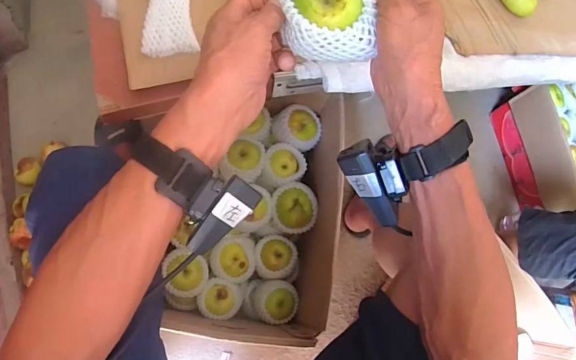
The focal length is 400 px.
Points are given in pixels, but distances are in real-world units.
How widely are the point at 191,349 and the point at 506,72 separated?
75.0cm

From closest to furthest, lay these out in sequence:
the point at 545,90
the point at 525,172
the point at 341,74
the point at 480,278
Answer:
the point at 480,278 < the point at 341,74 < the point at 545,90 < the point at 525,172

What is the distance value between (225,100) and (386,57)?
5.26 inches

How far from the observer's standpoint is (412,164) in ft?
1.03

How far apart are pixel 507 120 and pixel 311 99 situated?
583mm

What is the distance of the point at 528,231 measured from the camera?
60.1 centimetres

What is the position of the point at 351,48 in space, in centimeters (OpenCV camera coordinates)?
(5.6, -11.0, 32.2)

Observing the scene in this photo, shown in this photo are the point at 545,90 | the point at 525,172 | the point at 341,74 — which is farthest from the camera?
the point at 525,172

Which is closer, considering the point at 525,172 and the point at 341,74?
the point at 341,74

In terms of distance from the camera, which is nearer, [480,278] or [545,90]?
[480,278]

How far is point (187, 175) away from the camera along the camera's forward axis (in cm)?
27.4

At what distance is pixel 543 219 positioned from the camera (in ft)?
1.88

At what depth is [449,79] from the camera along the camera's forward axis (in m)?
0.51

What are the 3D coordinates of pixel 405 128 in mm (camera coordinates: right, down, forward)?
(96, -43, 315)

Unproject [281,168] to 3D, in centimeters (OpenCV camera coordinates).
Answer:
(-1.1, -1.9, 68.8)

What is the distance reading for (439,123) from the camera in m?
0.30

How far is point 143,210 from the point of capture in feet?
0.86

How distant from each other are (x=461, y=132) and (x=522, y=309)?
60.8cm

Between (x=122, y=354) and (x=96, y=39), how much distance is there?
0.35 meters

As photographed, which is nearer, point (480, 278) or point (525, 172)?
point (480, 278)

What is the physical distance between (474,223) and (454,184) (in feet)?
0.11

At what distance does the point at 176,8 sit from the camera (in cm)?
41.7

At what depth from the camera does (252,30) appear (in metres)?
0.30
